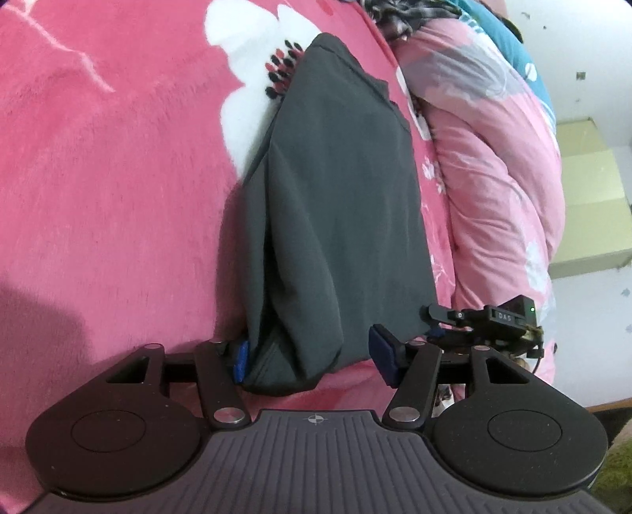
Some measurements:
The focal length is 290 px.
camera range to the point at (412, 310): 289 mm.
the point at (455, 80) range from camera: 459 mm.
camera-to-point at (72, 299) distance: 72 mm.
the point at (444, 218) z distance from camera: 525 mm.
